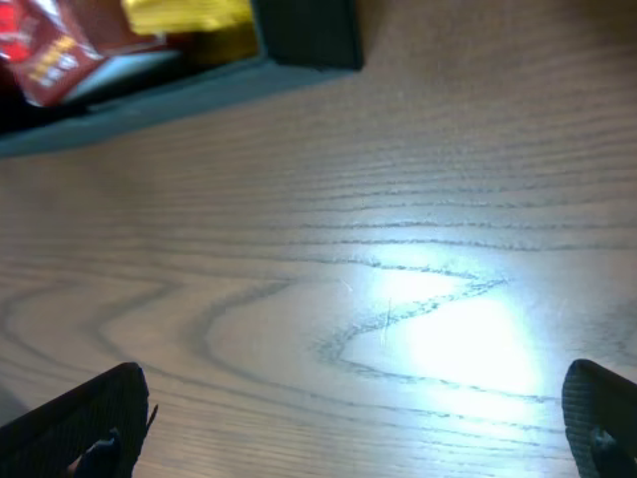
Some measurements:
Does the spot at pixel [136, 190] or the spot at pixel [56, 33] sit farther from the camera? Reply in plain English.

My answer is the spot at pixel [136, 190].

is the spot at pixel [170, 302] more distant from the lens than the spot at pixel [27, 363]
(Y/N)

N

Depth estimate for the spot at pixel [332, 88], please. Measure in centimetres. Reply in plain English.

Looks like 19.7 cm.

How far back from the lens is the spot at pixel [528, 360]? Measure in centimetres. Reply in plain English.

I'd estimate 19.9 cm.

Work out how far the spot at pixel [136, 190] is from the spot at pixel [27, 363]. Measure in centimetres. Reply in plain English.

About 22.6 cm.

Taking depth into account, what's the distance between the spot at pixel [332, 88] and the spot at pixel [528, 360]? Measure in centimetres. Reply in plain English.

~15.8 cm

